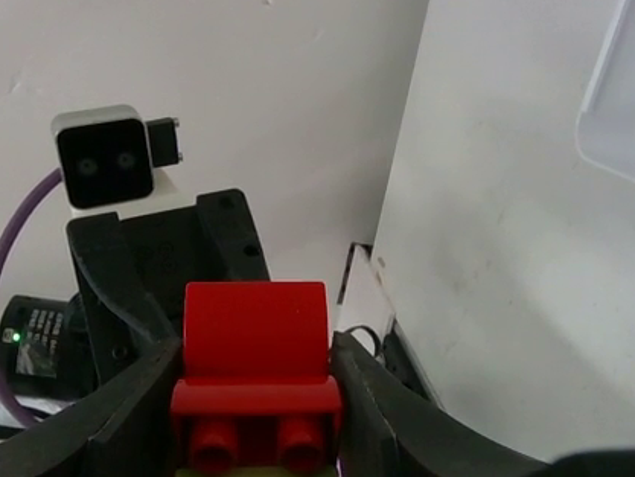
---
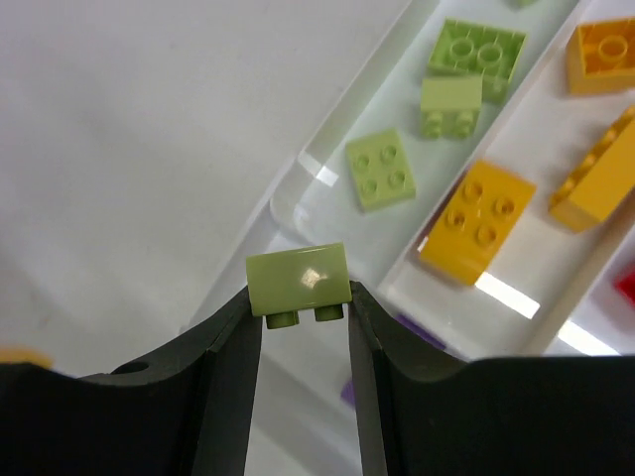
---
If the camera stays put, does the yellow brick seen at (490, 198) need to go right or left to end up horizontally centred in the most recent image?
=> left
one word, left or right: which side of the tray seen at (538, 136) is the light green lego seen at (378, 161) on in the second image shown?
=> left
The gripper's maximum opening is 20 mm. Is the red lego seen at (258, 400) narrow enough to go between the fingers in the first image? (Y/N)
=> N
